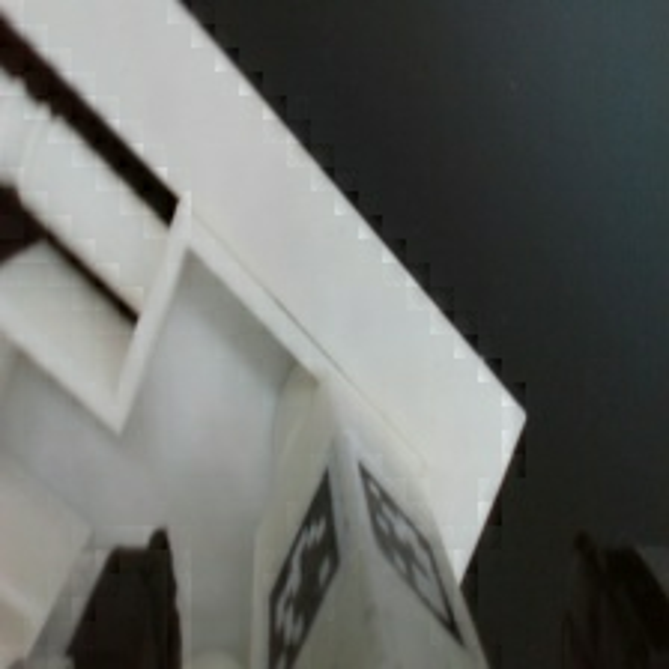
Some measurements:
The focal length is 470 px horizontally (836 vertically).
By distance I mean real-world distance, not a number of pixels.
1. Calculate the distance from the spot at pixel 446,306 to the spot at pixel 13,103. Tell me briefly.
Around 0.120 m, point to point.
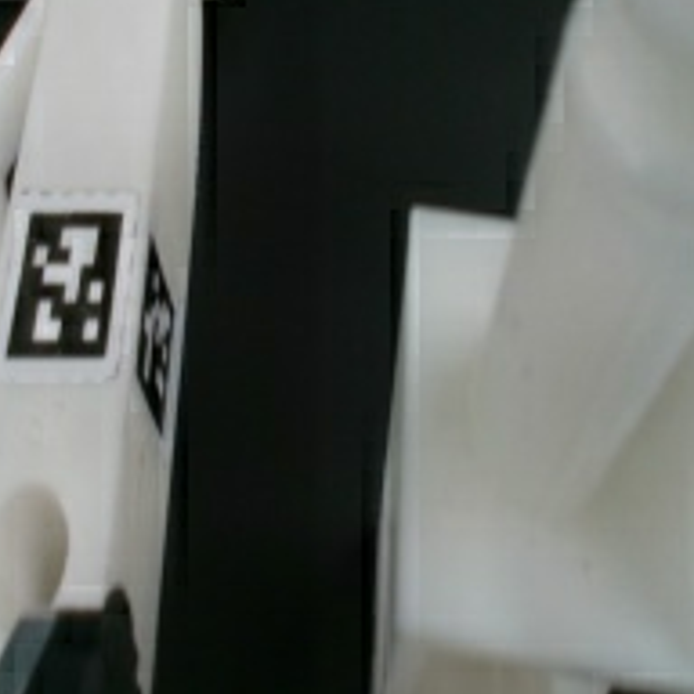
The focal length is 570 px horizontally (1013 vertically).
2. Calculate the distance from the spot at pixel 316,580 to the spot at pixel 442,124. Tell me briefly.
Around 0.083 m, point to point.
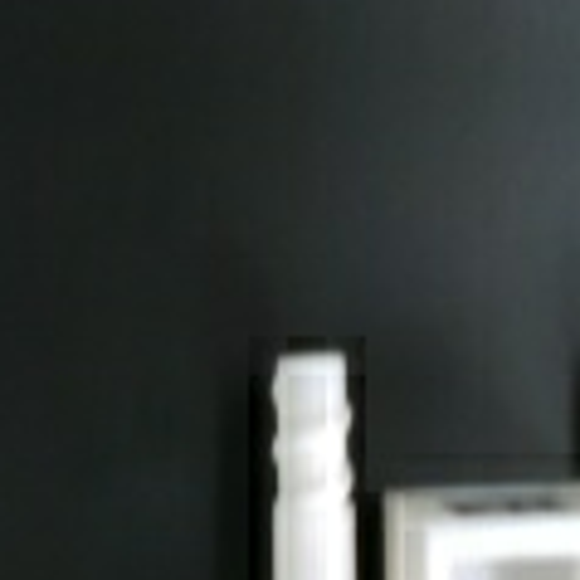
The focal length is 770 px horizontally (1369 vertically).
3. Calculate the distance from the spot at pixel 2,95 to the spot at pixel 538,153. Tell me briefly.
Around 0.106 m, point to point.
